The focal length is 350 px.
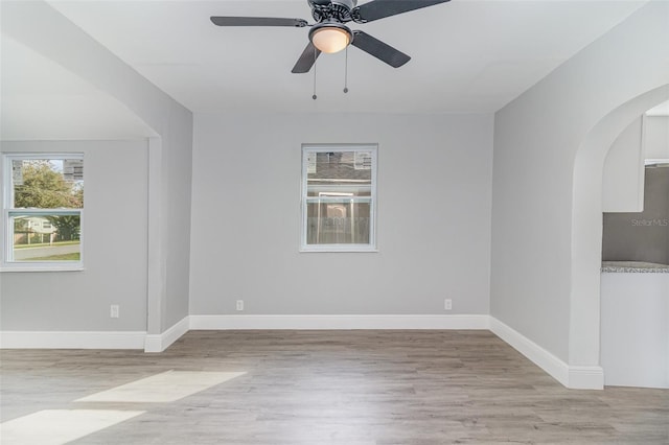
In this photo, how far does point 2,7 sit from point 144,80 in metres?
1.43

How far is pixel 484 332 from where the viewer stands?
4117 millimetres

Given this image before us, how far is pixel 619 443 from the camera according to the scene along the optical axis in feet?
6.89

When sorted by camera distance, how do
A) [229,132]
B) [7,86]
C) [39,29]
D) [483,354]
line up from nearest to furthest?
1. [39,29]
2. [7,86]
3. [483,354]
4. [229,132]

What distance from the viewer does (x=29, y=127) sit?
134 inches

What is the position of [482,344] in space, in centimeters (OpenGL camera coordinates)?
(157, -129, -374)

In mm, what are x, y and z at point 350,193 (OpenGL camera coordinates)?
(200, 355, -4359)

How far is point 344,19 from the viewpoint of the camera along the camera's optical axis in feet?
5.82

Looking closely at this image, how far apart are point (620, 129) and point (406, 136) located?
2107 millimetres

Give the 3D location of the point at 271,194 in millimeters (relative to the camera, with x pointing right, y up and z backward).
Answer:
(-761, 333, -4246)

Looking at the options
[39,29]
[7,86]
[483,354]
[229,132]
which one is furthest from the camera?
[229,132]

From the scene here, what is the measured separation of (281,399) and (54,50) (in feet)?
8.84

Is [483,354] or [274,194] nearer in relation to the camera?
[483,354]

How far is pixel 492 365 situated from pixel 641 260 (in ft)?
5.90

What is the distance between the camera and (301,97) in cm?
367

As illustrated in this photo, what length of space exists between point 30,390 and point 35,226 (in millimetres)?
1813

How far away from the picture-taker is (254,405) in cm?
249

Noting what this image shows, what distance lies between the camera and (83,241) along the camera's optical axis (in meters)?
3.69

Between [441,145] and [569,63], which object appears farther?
[441,145]

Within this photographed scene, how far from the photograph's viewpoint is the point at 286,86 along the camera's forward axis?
336 cm

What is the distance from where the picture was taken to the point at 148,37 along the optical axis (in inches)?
96.7

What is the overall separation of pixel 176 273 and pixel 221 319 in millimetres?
788
